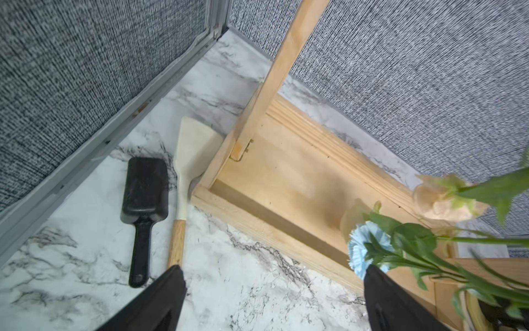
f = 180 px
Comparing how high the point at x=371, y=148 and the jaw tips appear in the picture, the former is higher.
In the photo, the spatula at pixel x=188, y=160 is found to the left of the gripper.
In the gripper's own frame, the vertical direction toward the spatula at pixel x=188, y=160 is down.
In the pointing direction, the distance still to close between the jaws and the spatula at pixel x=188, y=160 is 18.0 centimetres.
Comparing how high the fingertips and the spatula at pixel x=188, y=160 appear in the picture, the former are lower.
